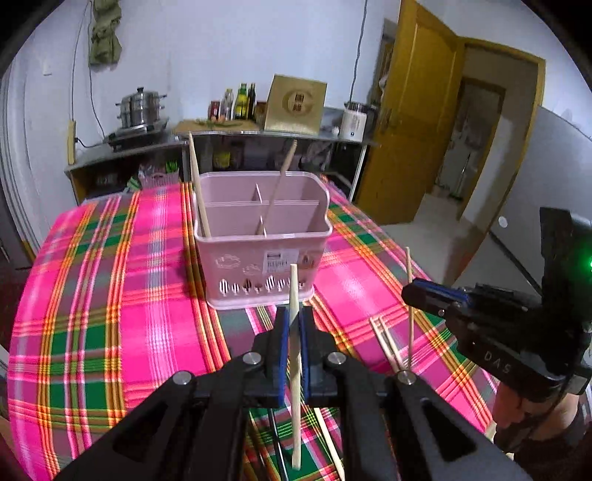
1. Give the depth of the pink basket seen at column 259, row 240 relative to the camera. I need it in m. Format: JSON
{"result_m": 0.218}
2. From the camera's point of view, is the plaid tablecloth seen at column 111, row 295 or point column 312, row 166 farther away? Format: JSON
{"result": "point column 312, row 166"}
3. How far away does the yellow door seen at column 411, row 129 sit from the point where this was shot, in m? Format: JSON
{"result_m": 1.313}
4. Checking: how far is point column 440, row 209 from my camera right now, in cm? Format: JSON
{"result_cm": 257.1}
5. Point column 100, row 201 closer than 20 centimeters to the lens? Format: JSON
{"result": false}
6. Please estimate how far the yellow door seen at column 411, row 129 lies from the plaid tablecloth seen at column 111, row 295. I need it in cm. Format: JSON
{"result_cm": 182.7}
